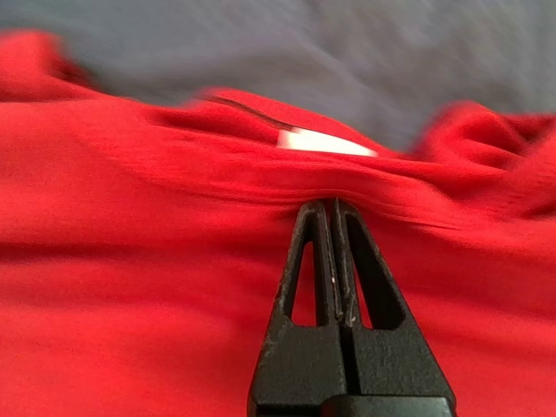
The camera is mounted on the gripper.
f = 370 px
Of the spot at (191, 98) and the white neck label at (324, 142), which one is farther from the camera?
The spot at (191, 98).
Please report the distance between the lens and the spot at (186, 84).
14.4 cm.
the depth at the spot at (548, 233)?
10.6 cm.
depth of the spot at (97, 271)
11.0 cm.
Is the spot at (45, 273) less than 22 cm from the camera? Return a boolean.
True
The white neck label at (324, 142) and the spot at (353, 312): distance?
6.0 cm.
